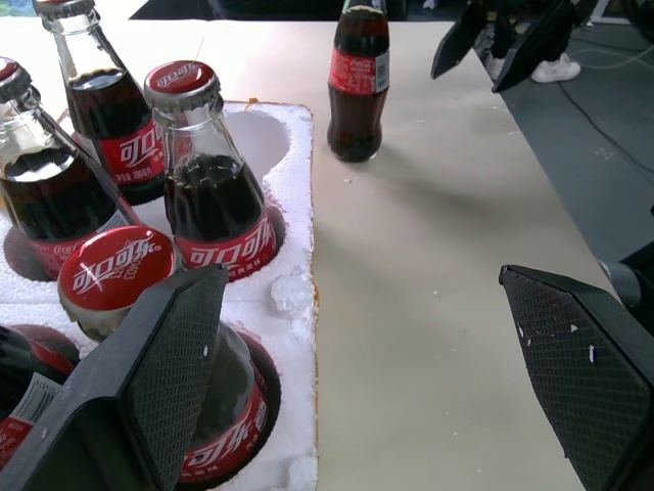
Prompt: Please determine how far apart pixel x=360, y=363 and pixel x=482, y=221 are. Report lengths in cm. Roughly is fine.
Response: 17 cm

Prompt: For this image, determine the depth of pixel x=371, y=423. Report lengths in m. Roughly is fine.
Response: 0.24 m

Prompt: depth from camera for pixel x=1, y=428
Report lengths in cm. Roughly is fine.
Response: 13 cm

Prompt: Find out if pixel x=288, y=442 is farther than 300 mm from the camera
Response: no

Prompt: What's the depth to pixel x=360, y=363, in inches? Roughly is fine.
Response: 10 in

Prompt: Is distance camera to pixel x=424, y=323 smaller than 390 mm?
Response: yes

